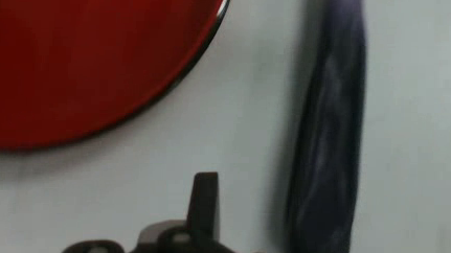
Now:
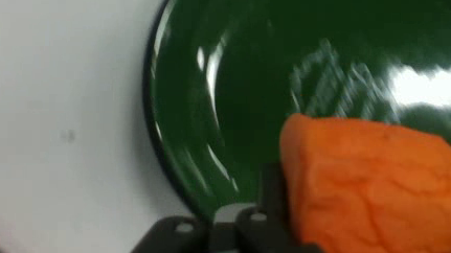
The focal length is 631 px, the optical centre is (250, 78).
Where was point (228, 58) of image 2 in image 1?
out of view
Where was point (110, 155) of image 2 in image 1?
out of view
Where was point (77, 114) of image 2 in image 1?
out of view
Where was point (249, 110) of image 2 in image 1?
out of view
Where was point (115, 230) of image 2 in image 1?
out of view
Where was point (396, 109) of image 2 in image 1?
out of view
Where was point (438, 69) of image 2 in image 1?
out of view
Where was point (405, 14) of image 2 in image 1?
out of view
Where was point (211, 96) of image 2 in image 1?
out of view
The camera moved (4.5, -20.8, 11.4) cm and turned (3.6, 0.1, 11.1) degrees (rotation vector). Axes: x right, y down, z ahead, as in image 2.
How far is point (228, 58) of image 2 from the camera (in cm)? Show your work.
In image 1: out of view, so can't triangulate
Depth ≈ 35.9 cm
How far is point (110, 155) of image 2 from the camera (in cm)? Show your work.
In image 1: out of view, so can't triangulate
Depth ≈ 34.7 cm
